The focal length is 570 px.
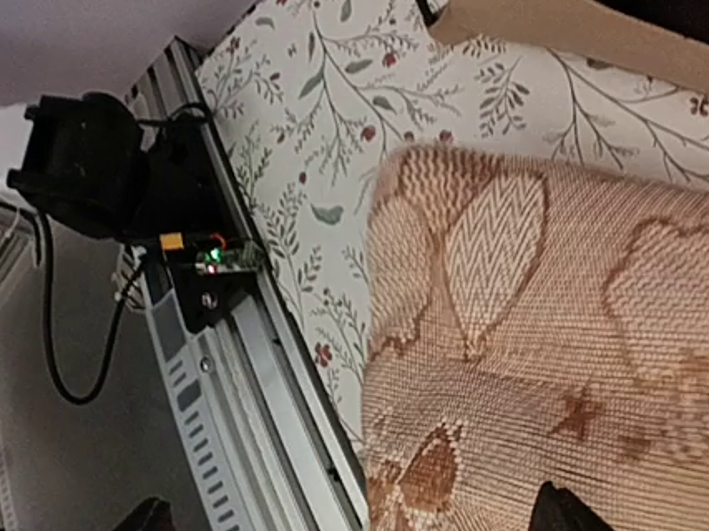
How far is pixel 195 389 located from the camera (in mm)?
400

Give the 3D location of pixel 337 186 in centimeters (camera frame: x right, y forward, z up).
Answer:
(-1.1, 36.9, 5.2)

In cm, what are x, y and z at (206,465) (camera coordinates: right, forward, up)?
(-10.4, 37.8, -14.3)

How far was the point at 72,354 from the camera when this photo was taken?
0.515 meters

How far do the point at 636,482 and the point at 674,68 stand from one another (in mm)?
190

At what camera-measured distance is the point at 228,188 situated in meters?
0.424

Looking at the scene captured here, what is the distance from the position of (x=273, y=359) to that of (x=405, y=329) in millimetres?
161

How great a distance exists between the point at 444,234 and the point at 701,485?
0.131m

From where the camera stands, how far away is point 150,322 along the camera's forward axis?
45.0cm

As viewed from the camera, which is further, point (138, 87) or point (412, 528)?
point (138, 87)

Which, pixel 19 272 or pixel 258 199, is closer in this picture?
pixel 258 199

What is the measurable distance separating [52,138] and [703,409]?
0.370 metres

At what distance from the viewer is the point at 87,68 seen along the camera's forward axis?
541 mm

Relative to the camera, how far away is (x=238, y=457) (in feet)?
1.189

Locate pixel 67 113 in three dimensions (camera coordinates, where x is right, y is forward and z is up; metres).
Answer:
(-0.186, 0.325, 0.096)

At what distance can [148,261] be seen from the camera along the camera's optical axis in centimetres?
46.6

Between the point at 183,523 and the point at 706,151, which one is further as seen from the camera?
the point at 183,523

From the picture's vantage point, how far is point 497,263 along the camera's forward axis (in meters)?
0.203

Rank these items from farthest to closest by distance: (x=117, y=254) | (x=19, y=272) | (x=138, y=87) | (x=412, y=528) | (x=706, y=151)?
(x=19, y=272), (x=138, y=87), (x=117, y=254), (x=706, y=151), (x=412, y=528)

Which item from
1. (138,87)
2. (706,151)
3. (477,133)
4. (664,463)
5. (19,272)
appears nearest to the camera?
(664,463)

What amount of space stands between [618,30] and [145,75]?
49.5 centimetres

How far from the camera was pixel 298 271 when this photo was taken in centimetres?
37.1

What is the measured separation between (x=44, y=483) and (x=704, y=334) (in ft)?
1.954
